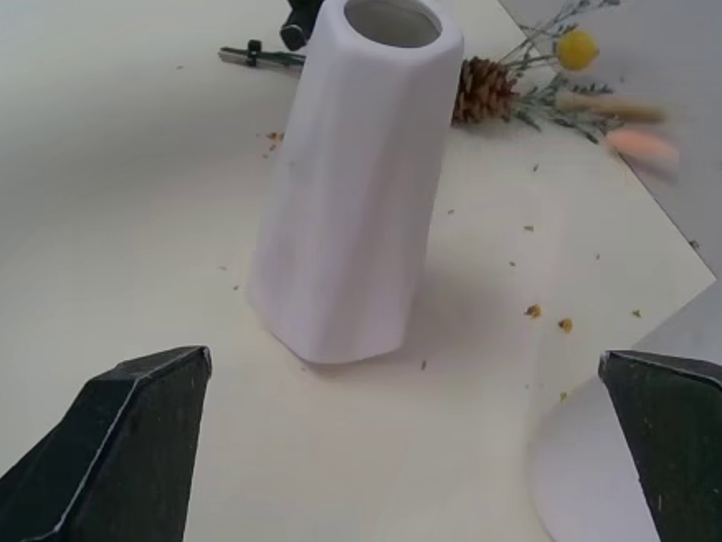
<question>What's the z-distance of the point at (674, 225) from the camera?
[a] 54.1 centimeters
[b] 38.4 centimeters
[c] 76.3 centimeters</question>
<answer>b</answer>
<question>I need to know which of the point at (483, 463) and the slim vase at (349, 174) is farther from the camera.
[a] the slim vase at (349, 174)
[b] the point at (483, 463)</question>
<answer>b</answer>
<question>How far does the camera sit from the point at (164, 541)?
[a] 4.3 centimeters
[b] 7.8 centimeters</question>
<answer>b</answer>
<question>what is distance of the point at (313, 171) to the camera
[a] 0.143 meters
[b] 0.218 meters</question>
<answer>b</answer>
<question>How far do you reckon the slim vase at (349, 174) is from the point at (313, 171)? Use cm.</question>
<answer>1.4 centimeters</answer>
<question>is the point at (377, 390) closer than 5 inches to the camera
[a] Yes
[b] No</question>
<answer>b</answer>
